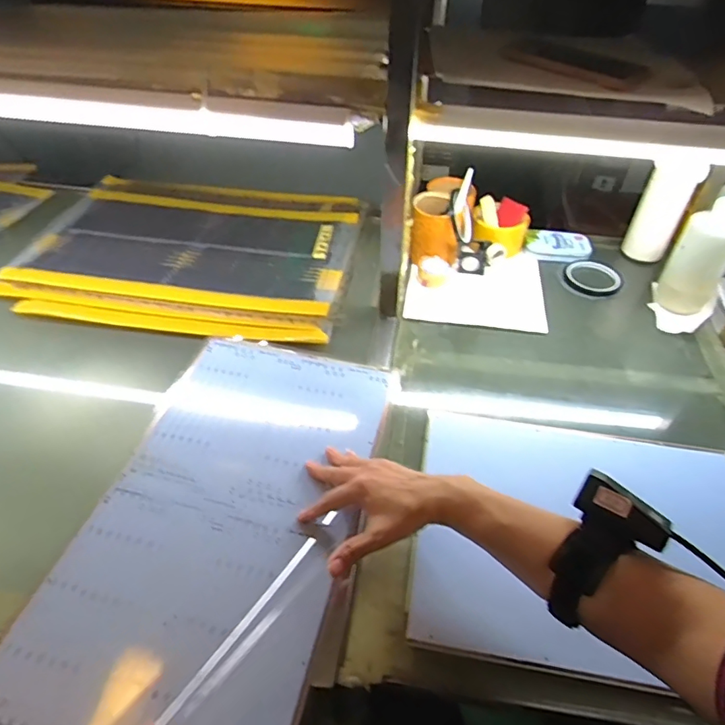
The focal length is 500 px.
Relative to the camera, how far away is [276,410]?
635mm

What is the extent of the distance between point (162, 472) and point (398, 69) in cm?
50.8

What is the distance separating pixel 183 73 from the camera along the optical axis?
0.587 metres

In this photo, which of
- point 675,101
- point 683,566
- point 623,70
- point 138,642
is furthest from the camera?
point 623,70

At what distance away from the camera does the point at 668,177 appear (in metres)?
0.815

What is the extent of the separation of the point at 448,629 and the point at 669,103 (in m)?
0.614

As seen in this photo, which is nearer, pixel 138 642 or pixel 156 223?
pixel 138 642

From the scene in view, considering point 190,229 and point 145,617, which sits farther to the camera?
point 190,229

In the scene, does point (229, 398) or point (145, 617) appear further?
point (229, 398)

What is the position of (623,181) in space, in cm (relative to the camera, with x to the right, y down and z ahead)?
(108.9, -75.3, 205.8)

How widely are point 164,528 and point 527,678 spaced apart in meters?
0.368

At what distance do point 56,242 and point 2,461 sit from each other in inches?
17.00

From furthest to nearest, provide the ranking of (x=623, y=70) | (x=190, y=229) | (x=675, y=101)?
(x=190, y=229), (x=623, y=70), (x=675, y=101)

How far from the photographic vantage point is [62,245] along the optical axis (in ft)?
2.984

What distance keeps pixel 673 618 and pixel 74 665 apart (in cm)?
47.2

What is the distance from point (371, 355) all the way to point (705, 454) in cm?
43.9

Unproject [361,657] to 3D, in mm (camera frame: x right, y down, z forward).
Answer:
(-1, 261, 440)

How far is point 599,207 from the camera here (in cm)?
149.4

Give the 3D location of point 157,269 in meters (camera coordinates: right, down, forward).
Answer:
(-0.346, -0.157, 0.853)

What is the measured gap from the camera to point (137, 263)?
878mm

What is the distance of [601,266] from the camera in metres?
0.883

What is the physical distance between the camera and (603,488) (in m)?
0.389

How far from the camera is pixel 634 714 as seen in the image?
0.405 metres
